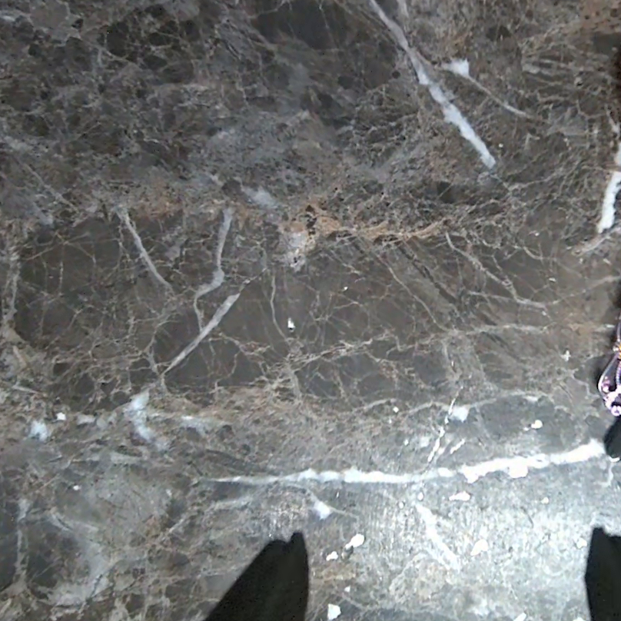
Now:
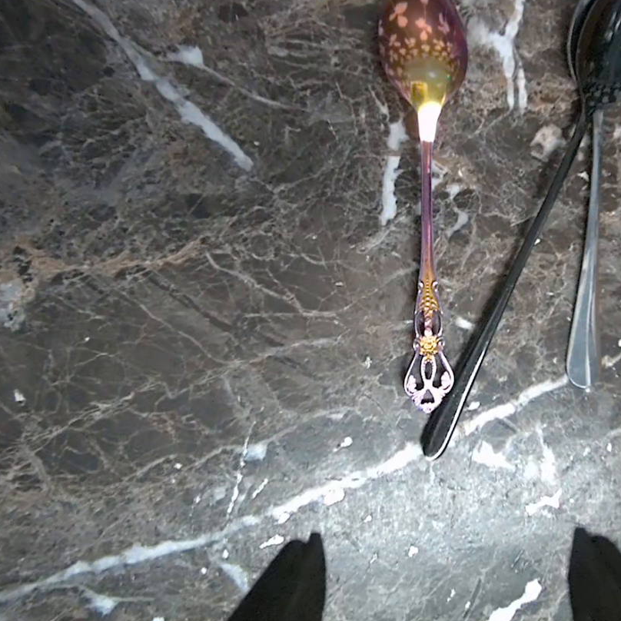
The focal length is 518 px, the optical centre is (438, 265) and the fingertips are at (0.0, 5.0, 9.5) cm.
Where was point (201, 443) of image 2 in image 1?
[416, 395]
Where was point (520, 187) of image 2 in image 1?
out of view
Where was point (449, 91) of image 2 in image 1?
out of view
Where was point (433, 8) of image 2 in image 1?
out of view
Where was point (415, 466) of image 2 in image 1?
[596, 463]
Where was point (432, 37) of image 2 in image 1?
out of view
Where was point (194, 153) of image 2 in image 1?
[450, 148]
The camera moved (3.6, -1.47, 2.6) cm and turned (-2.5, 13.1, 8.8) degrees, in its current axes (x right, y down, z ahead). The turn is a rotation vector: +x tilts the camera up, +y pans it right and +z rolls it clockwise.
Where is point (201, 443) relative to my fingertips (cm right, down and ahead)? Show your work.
Match in image 1: (416, 395)
Lens distortion: small
Without the rotation = (416, 395) rotated by (2.5, -13.1, -8.8) degrees = (315, 386)
Disparity in x = 315 - 201 = 114 px
Pixels from centre = 315 - 438 = -123 px
Depth = (focal length * move right - pixels from centre * move ahead) / disparity = (518 * 3.6 - (-123) * 2.6) / 114 = (1864.8 - (-319.8)) / 114 = 2184.6 / 114 = 19.2 cm
Right of the camera ≈ -8.7 cm
Down from the camera ≈ 6.1 cm
Offset = (right, down, depth) - fingertips = (-8.7, 6.1, 19.2) - (0.0, 5.0, 9.5) = (-8.7, 1.1, 9.7) cm
Between the fingers? no
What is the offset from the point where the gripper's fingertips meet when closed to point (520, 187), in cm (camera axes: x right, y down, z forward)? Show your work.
Match in image 1: out of view, so can't triangulate
Depth ≈ 22.4 cm
Right of the camera ≈ 3.6 cm
Down from the camera ≈ -3.2 cm
Offset = (right, down, depth) - fingertips = (3.6, -3.2, 22.4) - (0.0, 5.0, 9.5) = (3.6, -8.2, 12.9) cm
Between the fingers? no
